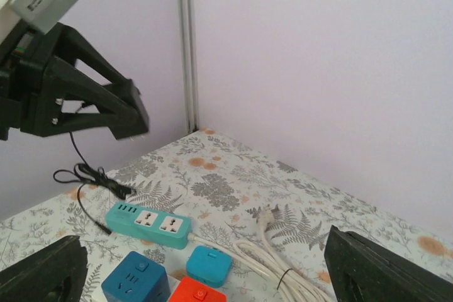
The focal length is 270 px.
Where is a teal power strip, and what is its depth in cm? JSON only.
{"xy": [157, 226], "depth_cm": 47.6}
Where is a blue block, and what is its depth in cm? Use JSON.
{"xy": [135, 283], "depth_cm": 32.5}
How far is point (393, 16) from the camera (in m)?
0.40
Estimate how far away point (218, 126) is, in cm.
81.3
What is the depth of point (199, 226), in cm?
51.3
